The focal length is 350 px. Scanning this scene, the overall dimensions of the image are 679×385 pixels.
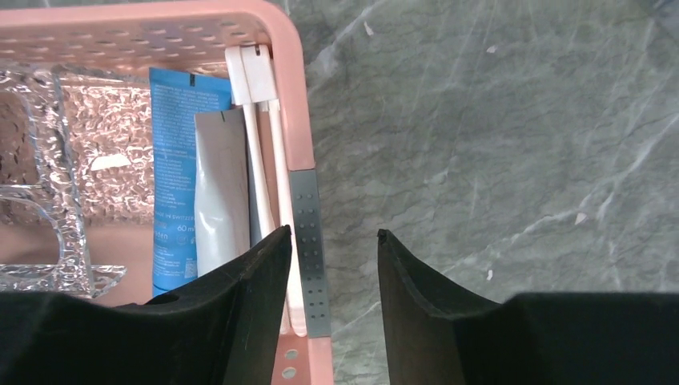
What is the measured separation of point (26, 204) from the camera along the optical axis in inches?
8.74

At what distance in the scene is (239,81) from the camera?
0.170 metres

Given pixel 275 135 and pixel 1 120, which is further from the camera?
pixel 1 120

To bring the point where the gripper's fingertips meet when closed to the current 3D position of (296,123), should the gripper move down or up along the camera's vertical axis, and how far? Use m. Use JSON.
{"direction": "up", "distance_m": 0.045}

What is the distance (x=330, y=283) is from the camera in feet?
0.810

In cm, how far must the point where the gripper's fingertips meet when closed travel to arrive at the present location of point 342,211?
8.5

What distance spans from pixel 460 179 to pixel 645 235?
0.149 meters

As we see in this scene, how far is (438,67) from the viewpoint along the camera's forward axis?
214mm

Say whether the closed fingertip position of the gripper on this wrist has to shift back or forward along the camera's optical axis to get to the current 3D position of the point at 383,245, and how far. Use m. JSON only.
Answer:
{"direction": "back", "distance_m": 0.026}

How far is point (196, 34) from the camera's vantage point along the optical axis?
14.8cm

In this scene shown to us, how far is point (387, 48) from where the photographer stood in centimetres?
21.0

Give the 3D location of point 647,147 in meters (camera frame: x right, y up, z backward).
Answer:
(0.206, 0.029, -0.234)

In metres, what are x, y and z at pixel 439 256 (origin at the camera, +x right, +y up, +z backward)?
(0.066, -0.046, -0.246)

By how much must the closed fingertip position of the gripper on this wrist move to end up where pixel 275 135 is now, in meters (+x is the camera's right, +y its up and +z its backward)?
(-0.032, 0.048, -0.035)

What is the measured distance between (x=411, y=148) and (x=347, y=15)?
0.089 m

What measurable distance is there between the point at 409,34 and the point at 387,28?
0.044 ft

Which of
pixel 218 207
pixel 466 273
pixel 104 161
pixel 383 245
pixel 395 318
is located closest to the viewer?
pixel 395 318

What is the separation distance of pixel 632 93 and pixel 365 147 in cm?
17.9

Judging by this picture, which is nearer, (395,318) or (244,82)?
(395,318)

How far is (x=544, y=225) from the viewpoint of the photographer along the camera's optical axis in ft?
0.802

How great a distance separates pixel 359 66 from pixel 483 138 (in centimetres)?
9.2

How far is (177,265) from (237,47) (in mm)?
131

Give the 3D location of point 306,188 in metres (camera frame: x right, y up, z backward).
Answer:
(-0.016, 0.001, -0.144)

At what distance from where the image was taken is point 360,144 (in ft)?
0.734

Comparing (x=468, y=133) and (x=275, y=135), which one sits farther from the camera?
(x=468, y=133)

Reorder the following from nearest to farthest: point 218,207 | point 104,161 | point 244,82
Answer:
point 244,82
point 218,207
point 104,161

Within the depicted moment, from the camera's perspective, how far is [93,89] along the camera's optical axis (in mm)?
207
